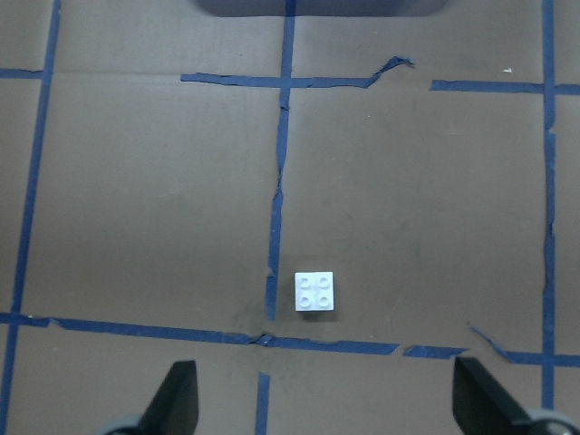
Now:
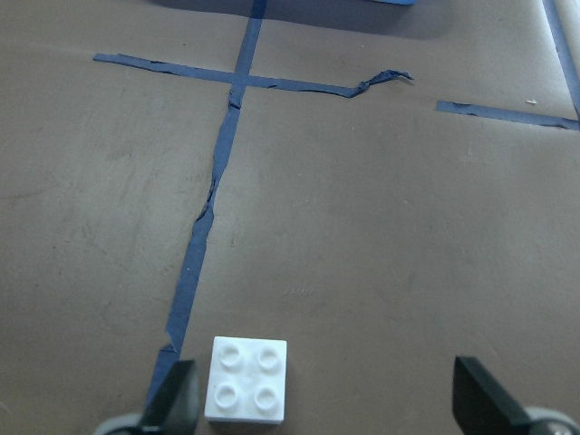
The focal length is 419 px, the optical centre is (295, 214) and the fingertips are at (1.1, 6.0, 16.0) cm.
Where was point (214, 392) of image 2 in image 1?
[299, 300]
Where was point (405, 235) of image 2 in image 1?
[402, 195]
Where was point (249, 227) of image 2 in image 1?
[305, 200]
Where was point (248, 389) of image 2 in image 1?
[315, 296]
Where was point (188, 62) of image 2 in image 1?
[246, 72]
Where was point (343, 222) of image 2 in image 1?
[362, 190]
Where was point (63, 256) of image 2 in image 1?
[204, 230]
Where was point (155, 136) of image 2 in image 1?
[237, 141]
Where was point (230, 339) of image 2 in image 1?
[303, 274]
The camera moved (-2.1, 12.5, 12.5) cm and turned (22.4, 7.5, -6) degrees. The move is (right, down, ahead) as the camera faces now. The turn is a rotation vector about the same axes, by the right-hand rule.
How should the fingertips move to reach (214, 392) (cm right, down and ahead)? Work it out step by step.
Match in image 1: (299, 300)
Lens distortion: small
With the camera's turn undone = (299, 300) rotated by (-22.4, -7.5, 6) degrees = (218, 495)
Shift in y = 495 − 392 = 103 px
Pixels from centre = 495 − 214 = 281 px
Depth = (focal length × move down − pixels from centre × move ahead) ÷ shift = (419 × 12.5 − 281 × 12.5) ÷ 103 = (5237.5 − 3512.5) ÷ 103 = 1725 ÷ 103 = 16.7 cm
Right of the camera = (x − centre x) × depth ÷ focal length = (214 − 295) × 16.7 ÷ 419 = -3.2 cm
Down from the camera = (y − centre y) × depth ÷ focal length = (392 − 214) × 16.7 ÷ 419 = 7.1 cm
From the fingertips = (right, down, depth) − fingertips = (-3.2, 7.1, 16.7) − (1.1, 6.0, 16.0) = (-4.3, 1.1, 0.7) cm
Is that point where the fingertips would close? maybe
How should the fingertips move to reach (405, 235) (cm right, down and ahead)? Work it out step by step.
Match in image 1: (402, 195)
Lens distortion: small
With the camera's turn undone = (402, 195) rotated by (-22.4, -7.5, 6) degrees = (342, 372)
Shift in y = 372 − 235 = 137 px
Pixels from centre = 372 − 214 = 158 px
Depth = (focal length × move down − pixels from centre × move ahead) ÷ shift = (419 × 12.5 − 158 × 12.5) ÷ 137 = (5237.5 − 1975) ÷ 137 = 3262.5 ÷ 137 = 23.8 cm
Right of the camera = (x − centre x) × depth ÷ focal length = (405 − 295) × 23.8 ÷ 419 = 6.2 cm
Down from the camera = (y − centre y) × depth ÷ focal length = (235 − 214) × 23.8 ÷ 419 = 1.2 cm
From the fingertips = (right, down, depth) − fingertips = (6.2, 1.2, 23.8) − (1.1, 6.0, 16.0) = (5.1, -4.8, 7.8) cm
Is that point where the fingertips would close? no
